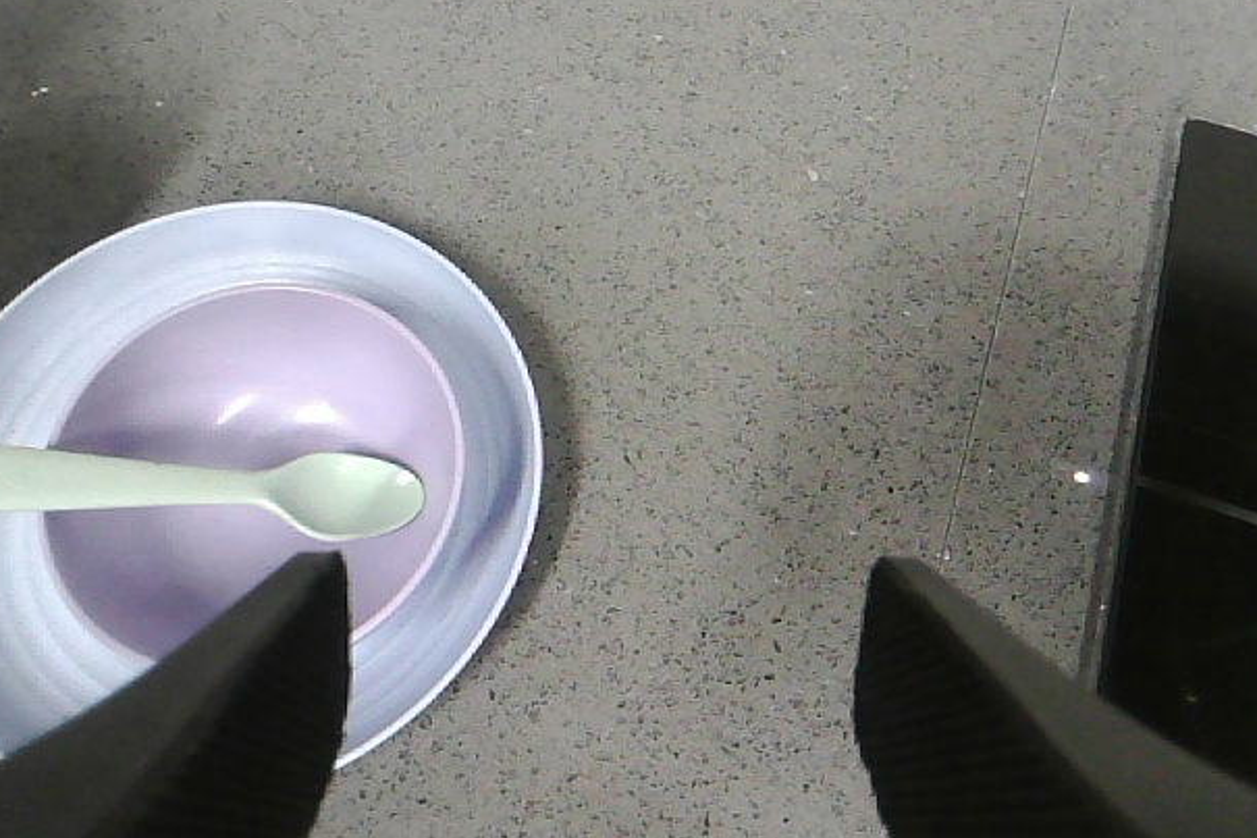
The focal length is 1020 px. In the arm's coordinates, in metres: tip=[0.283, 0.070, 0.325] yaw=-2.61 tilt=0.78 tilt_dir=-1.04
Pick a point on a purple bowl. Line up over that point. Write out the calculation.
Purple bowl: at (250, 379)
Going straight down, the gripper lands at: (588, 751)
Error right in the picture ≈ -0.129 m
Error up in the picture ≈ 0.128 m
Picture right, in the arm's axes = (cos(yaw), sin(yaw)) = (cos(-2.61), sin(-2.61)) = (-0.862, -0.507)
Picture up, in the arm's axes = (-sin(yaw), cos(yaw)) = (0.507, -0.862)
Move = error right × picture right + error up × picture up = -0.129 × (-0.862, -0.507) + 0.128 × (0.507, -0.862) = (0.176, -0.045) m
Goal = tip + move = (0.283, 0.070) + (0.176, -0.045) = (0.459, 0.025) m
Length of the move = √(0.176² + (-0.045)²) = 0.182 m
Lined up to begin with (within 0.02 m)? 0.182 ≥ 0.02, so no
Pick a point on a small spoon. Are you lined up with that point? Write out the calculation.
Small spoon: at (343, 498)
Going straight down, the gripper lands at: (588, 751)
Error right in the picture ≈ -0.089 m
Error up in the picture ≈ 0.083 m
Picture right, in the arm's axes = (cos(yaw), sin(yaw)) = (cos(-2.61), sin(-2.61)) = (-0.862, -0.507)
Picture up, in the arm's axes = (-sin(yaw), cos(yaw)) = (0.507, -0.862)
Move = error right × picture right + error up × picture up = -0.089 × (-0.862, -0.507) + 0.083 × (0.507, -0.862) = (0.119, -0.026) m
Goal = tip + move = (0.283, 0.070) + (0.119, -0.026) = (0.402, 0.044) m
Length of the move = √(0.119² + (-0.026)²) = 0.122 m
Lined up (within 0.02 m)? 0.122 ≥ 0.02, so no
